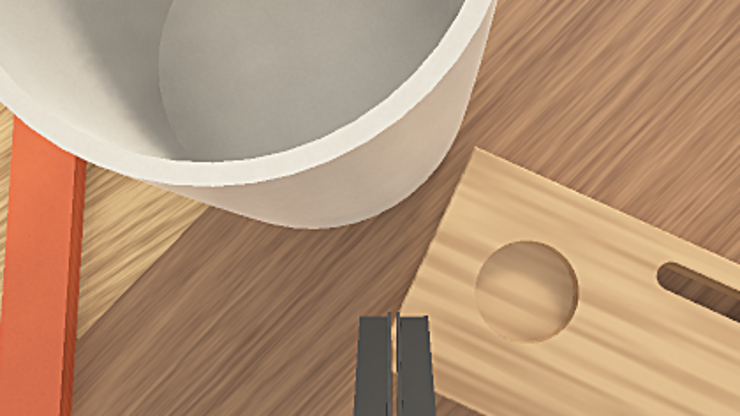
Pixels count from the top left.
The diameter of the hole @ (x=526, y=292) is 1.1 inches.
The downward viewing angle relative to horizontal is 81°.
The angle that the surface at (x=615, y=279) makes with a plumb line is 90°.
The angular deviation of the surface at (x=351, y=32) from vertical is 90°.
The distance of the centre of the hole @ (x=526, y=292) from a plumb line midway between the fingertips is 1.4 inches.
